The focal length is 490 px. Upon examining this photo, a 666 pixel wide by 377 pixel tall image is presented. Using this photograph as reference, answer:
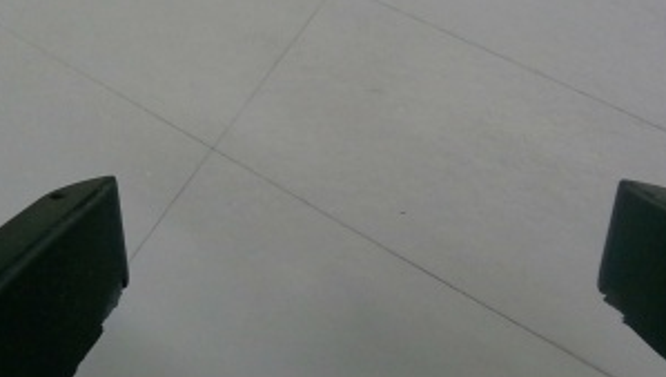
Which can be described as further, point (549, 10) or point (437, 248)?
point (549, 10)

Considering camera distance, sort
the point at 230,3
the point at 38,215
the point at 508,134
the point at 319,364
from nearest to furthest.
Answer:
the point at 38,215 → the point at 319,364 → the point at 508,134 → the point at 230,3

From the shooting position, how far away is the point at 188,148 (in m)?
0.184

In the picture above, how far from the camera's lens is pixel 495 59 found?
0.196 metres

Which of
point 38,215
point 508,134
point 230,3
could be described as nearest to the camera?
point 38,215

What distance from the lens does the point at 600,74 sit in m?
0.194

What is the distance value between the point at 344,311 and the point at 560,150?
100 millimetres

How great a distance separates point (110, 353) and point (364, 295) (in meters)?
0.086

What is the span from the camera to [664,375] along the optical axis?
157 mm

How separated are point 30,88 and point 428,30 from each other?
167 millimetres

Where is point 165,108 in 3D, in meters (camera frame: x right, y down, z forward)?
(-0.067, -0.032, 0.189)

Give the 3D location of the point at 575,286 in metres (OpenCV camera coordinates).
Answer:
(0.081, 0.033, 0.167)

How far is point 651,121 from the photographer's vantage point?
0.187 metres

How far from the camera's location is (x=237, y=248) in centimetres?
17.1

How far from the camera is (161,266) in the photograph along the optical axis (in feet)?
0.554

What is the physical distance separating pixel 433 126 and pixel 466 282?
0.195 ft

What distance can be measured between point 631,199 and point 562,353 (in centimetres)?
9.4

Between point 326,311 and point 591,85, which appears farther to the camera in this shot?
point 591,85

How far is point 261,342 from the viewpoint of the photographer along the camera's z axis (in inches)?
6.33

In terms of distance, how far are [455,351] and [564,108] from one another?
0.333ft

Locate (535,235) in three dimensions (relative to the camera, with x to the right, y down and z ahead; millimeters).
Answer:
(71, 16, 172)

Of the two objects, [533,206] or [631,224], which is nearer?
[631,224]

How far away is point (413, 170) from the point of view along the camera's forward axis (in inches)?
7.11
